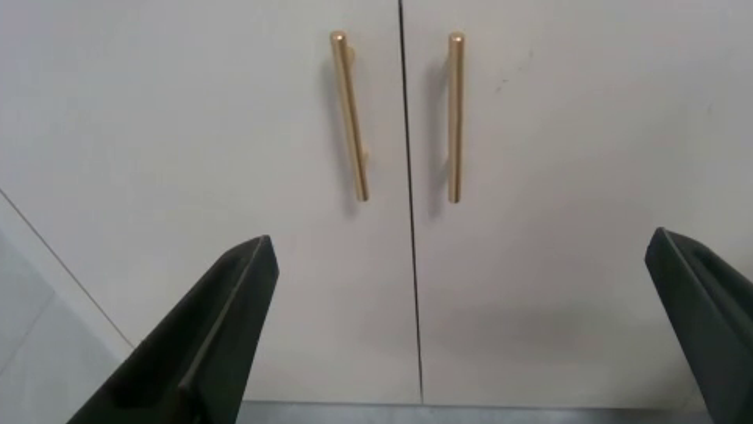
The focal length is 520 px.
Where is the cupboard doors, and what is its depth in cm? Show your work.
Location: (396, 188)
Edges: (5, 194), (406, 194)
Apparent size = 406 - 5 = 401 px
Physical size ≈ 35.7 cm
Depth = focal length * physical size / apparent size = 520 * 35.7 / 401 = 46.3 cm
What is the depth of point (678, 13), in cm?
32.3
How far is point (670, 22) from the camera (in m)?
0.327
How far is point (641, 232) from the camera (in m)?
0.478
